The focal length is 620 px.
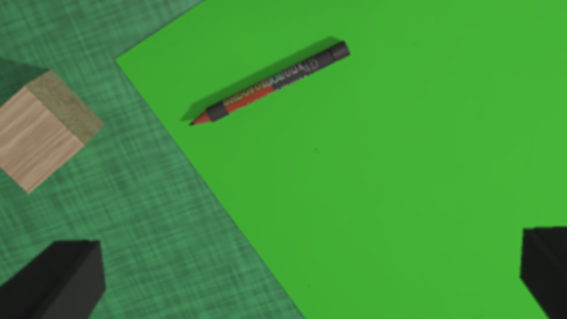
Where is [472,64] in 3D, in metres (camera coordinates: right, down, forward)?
(0.128, -0.064, 0.417)

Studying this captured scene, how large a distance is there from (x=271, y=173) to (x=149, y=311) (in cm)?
14.4

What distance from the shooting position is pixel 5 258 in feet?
1.512

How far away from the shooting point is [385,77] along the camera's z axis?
41.9 centimetres

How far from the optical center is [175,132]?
0.430m

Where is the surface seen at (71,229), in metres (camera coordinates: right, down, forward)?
(-0.152, 0.050, 0.454)

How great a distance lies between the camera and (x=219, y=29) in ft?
1.336

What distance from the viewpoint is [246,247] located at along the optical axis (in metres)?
0.461

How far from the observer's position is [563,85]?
0.423 metres

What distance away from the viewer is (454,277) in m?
0.471

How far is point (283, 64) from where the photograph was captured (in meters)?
0.415
